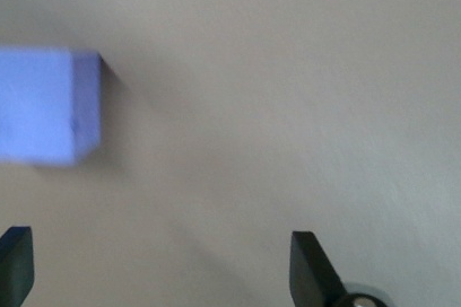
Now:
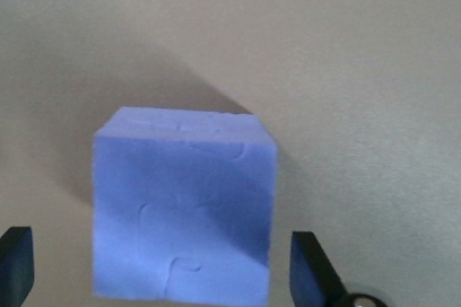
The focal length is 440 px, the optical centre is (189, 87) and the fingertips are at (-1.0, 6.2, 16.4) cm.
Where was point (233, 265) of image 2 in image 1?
[47, 129]
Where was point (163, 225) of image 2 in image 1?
[2, 107]
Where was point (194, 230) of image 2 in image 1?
[22, 108]
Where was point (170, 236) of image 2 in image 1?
[7, 114]
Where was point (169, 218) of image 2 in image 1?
[6, 102]
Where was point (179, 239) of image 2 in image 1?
[13, 115]
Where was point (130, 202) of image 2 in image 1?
out of view
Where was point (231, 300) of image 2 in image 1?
[46, 152]
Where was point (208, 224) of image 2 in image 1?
[30, 103]
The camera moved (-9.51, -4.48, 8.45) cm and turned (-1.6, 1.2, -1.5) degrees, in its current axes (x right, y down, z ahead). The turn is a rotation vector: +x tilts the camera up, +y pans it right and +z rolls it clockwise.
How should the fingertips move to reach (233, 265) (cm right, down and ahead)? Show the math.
Match in image 1: (47, 129)
Lens distortion: small
Without the rotation = (47, 129) rotated by (1.6, -1.2, 1.5) degrees = (36, 113)
Disparity in x = 36 - 233 = -197 px
Pixels from centre = 36 - 189 = -153 px
Depth = (focal length * move right - pixels from centre * move ahead) / disparity = (440 * (-9.51) - (-153) * 8.45) / (-197) = (-4184.4 - (-1292.85)) / (-197) = -2891.55 / (-197) = 14.7 cm
Right of the camera = (x - centre x) * depth / focal length = (233 - 189) * 14.7 / 440 = 1.5 cm
Down from the camera = (y - centre y) * depth / focal length = (265 - 87) * 14.7 / 440 = 5.9 cm
From the fingertips = (right, down, depth) - fingertips = (1.5, 5.9, 14.7) - (-1.0, 6.2, 16.4) = (2.5, -0.3, -1.7) cm
Would closing now pinch that exact spot? maybe
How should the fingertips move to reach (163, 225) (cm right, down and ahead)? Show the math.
Match in image 1: (2, 107)
Lens distortion: small
Without the rotation = (2, 107) rotated by (1.6, -1.2, 1.5) degrees = (-9, 90)
Disparity in x = -9 - 163 = -172 px
Pixels from centre = -9 - 189 = -198 px
Depth = (focal length * move right - pixels from centre * move ahead) / disparity = (440 * (-9.51) - (-198) * 8.45) / (-172) = (-4184.4 - (-1673.1)) / (-172) = -2511.3 / (-172) = 14.6 cm
Right of the camera = (x - centre x) * depth / focal length = (163 - 189) * 14.6 / 440 = -0.9 cm
Down from the camera = (y - centre y) * depth / focal length = (225 - 87) * 14.6 / 440 = 4.6 cm
From the fingertips = (right, down, depth) - fingertips = (-0.9, 4.6, 14.6) - (-1.0, 6.2, 16.4) = (0.1, -1.6, -1.8) cm
Would closing now pinch that exact spot? maybe
